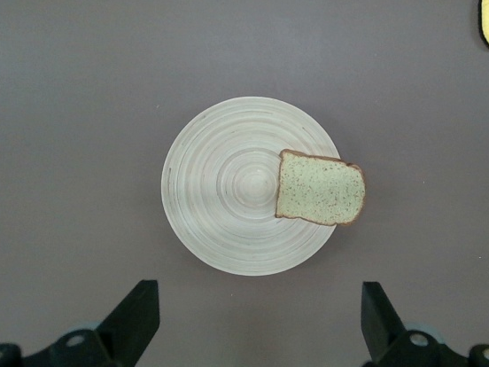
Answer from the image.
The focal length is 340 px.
For the bread, the width is 13.9 centimetres.
The bread at pixel [321, 191] and the plate at pixel [221, 171] sit about 17.0 centimetres from each other.
In this image, the depth of the bread is roughly 55.0 centimetres.
